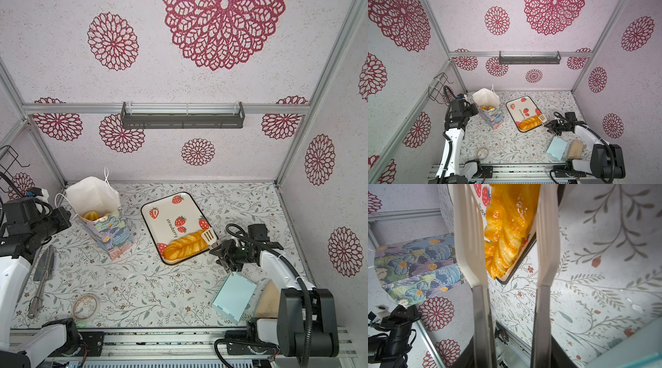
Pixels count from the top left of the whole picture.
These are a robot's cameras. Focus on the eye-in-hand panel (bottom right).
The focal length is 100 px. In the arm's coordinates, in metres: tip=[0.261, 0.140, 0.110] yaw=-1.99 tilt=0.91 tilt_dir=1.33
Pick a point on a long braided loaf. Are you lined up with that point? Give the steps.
Long braided loaf: at (508, 231)
Spot straight below the gripper: (567, 285)
Error right in the image: about -0.080 m
Error up in the image: about 0.060 m
Image right, in the arm's axes = (cos(yaw), sin(yaw)) = (cos(-1.99), sin(-1.99)) = (-0.407, -0.913)
Image up, in the arm's axes = (-sin(yaw), cos(yaw)) = (0.913, -0.407)
Move = error right * image right + error up * image up = -0.080 * (-0.407, -0.913) + 0.060 * (0.913, -0.407) = (0.087, 0.049) m
New position = tip + move = (0.261, 0.140) + (0.087, 0.049) = (0.348, 0.189) m
Distance to move = sqrt(0.087^2 + 0.049^2) = 0.100 m
Lined up (within 0.02 m)? 0.100 >= 0.02, so no
